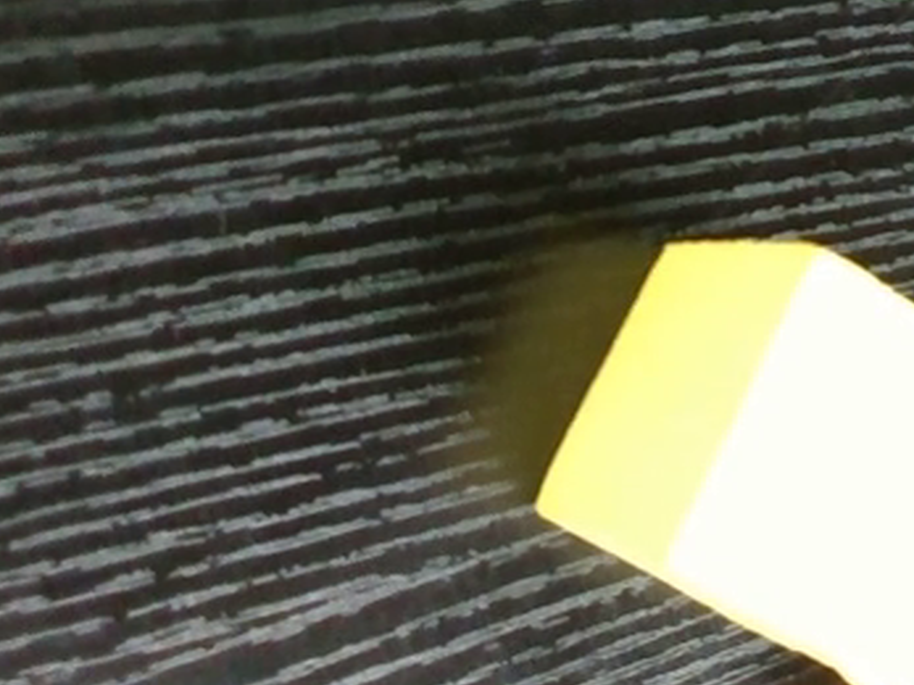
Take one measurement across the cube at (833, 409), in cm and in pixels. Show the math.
Real size ~ 3.7 cm
Edges: (722, 610), (897, 294)
Size in the image = sqrt((897 - 722)**2 + (610 - 294)**2) = 361 px
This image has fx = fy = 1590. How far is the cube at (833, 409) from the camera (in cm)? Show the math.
Distance = focal length * real size / size in the image = 1590 * 3.7 / 361 = 16.3 cm
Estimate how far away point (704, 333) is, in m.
0.17
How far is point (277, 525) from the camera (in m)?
0.17
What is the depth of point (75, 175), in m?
0.17
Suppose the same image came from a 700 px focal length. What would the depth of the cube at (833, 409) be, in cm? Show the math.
Distance = focal length * real size / size in the image = 700 * 3.7 / 361 = 7.2 cm
